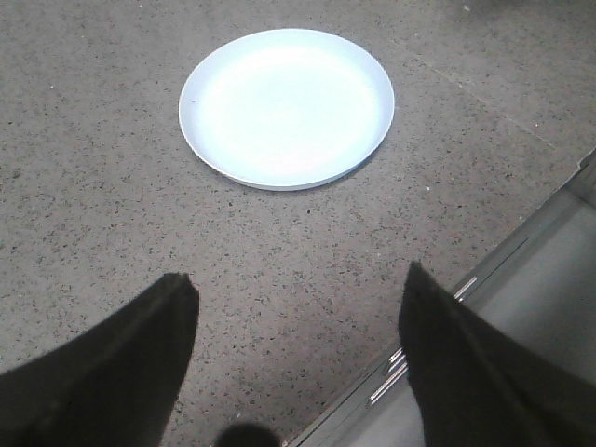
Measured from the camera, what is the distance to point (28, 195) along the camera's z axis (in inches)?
14.55

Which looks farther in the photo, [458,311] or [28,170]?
[28,170]

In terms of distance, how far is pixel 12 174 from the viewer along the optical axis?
0.382 meters

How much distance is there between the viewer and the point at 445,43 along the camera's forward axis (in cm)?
45.3

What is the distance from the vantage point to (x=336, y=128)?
15.34 inches

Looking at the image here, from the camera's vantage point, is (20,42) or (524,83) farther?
(20,42)

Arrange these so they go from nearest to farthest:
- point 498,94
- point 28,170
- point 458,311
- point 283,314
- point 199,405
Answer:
point 458,311 < point 199,405 < point 283,314 < point 28,170 < point 498,94

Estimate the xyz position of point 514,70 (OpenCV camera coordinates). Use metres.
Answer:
(0.200, -0.123, 0.427)

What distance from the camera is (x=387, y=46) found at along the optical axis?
1.489 feet

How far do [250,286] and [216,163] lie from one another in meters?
0.105

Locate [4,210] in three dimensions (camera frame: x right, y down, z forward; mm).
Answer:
(-232, 6, 362)

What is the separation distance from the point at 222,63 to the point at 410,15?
0.205 m

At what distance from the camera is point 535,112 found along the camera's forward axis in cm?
39.8

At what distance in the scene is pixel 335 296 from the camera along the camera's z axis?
312 mm

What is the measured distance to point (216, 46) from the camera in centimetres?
46.5

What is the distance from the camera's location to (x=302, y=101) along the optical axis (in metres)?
0.411

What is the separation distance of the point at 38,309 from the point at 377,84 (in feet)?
1.042

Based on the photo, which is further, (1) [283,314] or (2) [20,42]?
(2) [20,42]

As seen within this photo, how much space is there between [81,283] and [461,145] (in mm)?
312

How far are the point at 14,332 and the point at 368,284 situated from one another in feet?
0.788

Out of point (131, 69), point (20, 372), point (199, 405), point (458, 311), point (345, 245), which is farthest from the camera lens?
point (131, 69)

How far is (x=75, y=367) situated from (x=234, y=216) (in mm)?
279

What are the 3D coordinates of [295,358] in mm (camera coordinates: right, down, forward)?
(-2, 99, 291)
